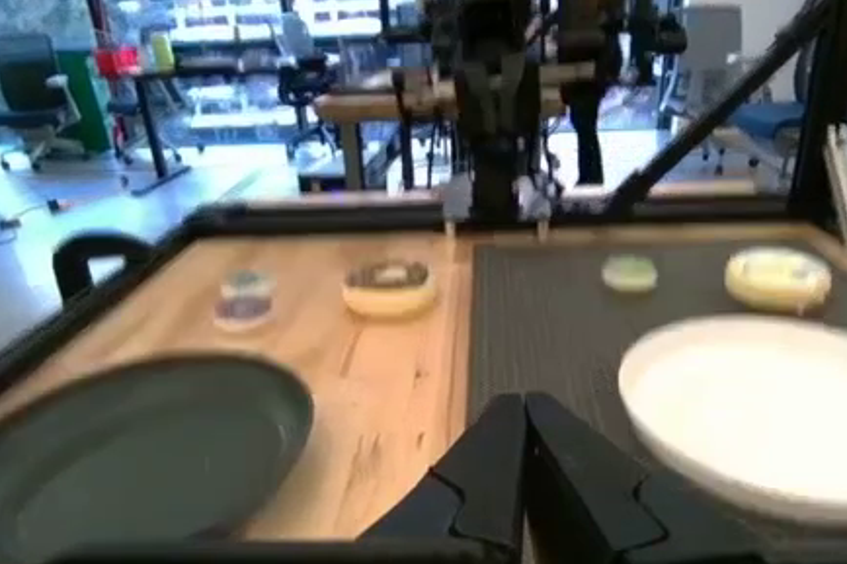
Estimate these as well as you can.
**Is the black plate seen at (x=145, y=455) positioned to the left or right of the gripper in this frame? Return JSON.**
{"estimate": "left"}

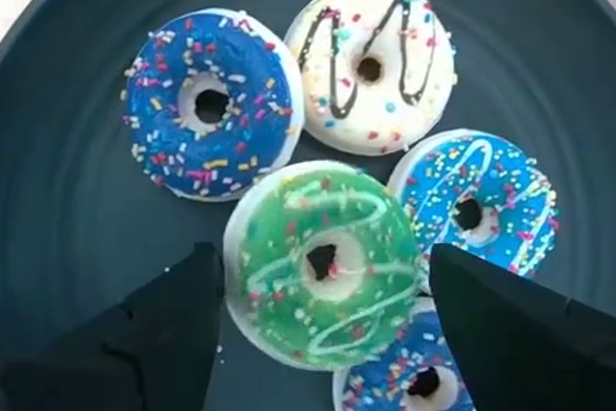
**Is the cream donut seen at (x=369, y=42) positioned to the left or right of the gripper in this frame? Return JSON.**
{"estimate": "right"}

